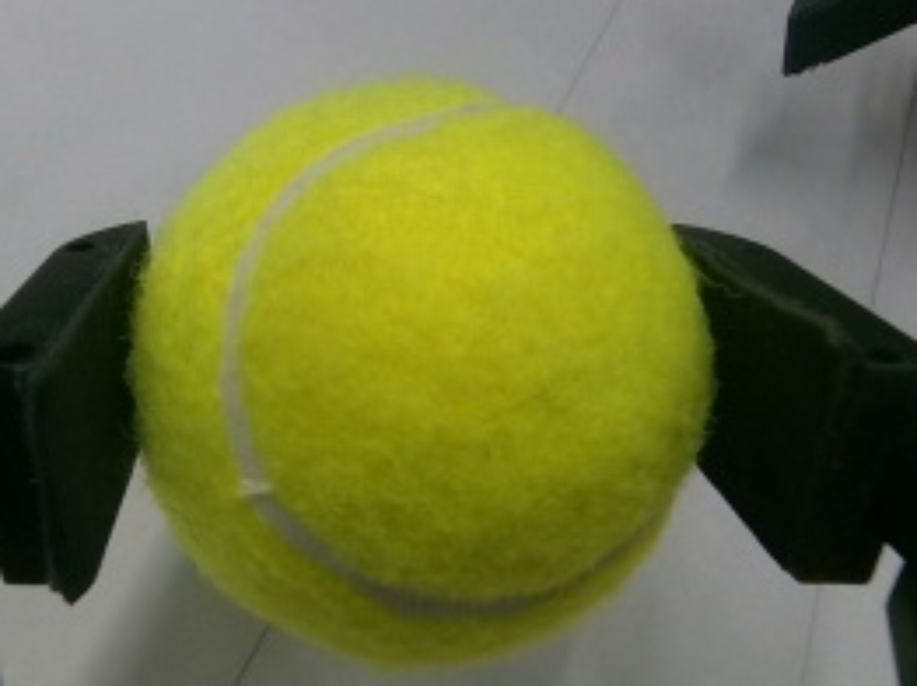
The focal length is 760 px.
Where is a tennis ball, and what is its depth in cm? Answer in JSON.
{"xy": [421, 351], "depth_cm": 5.7}
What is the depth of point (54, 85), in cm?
17.6
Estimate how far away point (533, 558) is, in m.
0.06
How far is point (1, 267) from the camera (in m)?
0.15
